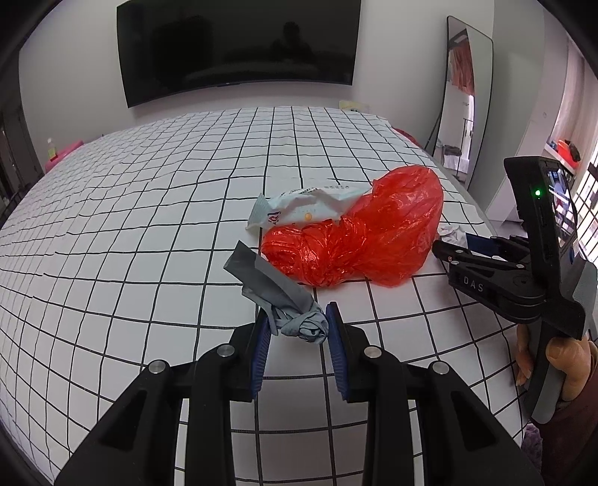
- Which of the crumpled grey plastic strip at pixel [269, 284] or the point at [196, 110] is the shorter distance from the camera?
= crumpled grey plastic strip at pixel [269, 284]
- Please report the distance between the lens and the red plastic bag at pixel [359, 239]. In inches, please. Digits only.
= 6.4
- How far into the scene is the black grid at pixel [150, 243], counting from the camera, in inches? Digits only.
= 8.3
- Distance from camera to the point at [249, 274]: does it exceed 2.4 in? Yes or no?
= Yes.
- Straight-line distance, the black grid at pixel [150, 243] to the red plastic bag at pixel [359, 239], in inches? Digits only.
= 8.3
